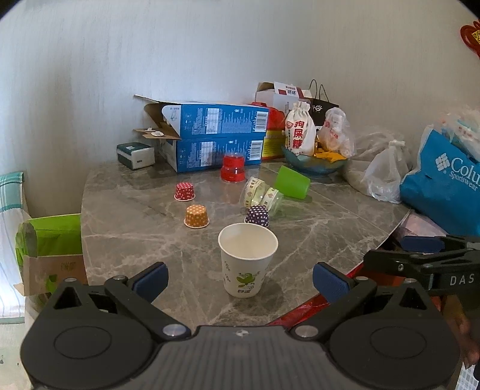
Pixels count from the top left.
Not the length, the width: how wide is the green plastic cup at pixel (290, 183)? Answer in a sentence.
I'd say 85 mm.
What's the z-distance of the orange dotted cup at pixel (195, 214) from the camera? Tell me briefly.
About 407 mm.
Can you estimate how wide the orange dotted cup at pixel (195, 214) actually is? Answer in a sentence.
It's about 42 mm across.
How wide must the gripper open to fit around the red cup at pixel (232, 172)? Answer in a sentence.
I'd estimate 60 mm.
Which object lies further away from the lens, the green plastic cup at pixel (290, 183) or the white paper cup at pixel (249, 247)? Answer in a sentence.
The green plastic cup is the farther one.
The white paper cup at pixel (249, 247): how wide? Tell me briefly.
Around 59 mm across.
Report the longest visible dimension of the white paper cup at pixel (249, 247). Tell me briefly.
Approximately 96 mm.
